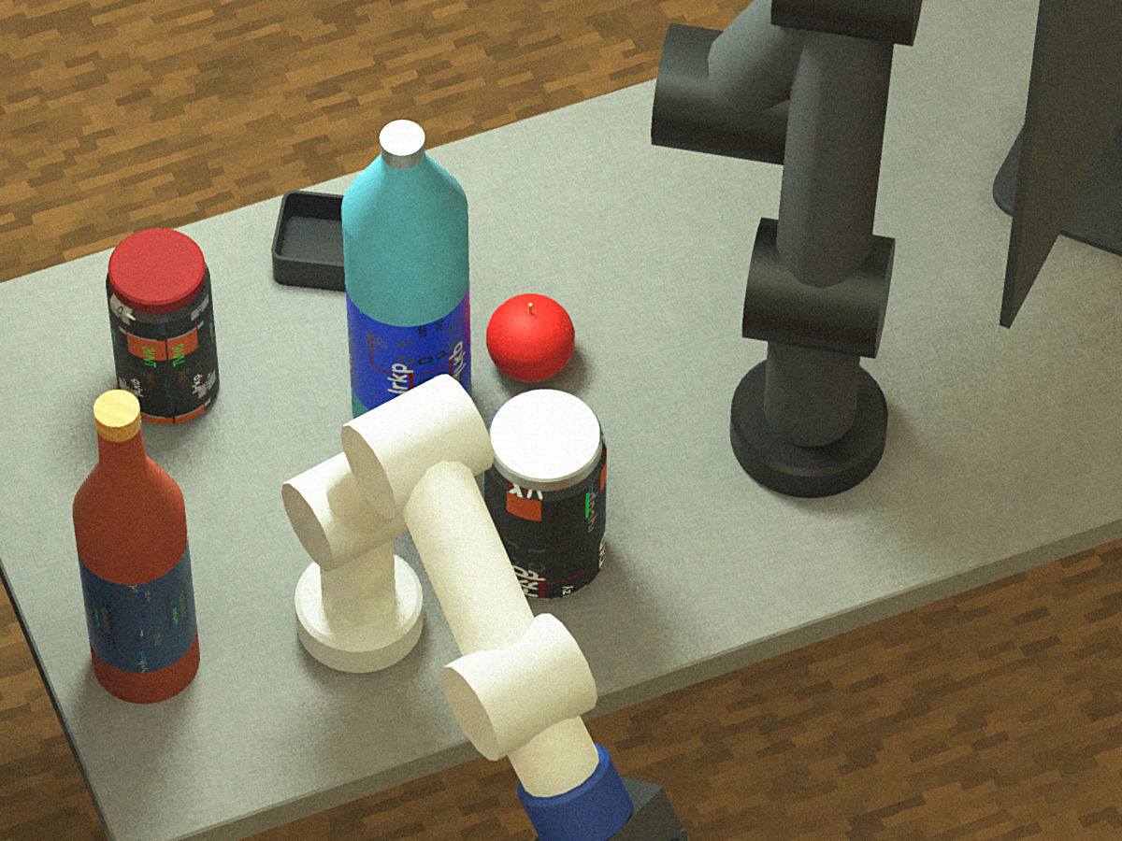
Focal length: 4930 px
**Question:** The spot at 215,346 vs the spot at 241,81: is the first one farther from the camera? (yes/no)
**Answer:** No.

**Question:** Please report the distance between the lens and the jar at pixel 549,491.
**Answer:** 11.2 feet.

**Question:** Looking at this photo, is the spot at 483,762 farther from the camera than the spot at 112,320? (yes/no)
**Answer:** Yes.

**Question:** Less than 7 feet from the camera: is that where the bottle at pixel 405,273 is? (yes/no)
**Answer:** No.

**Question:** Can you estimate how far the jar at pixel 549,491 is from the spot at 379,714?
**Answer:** 0.7 feet.

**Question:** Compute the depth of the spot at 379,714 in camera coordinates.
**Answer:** 11.3 feet.

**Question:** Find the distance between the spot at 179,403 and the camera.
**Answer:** 11.7 feet.

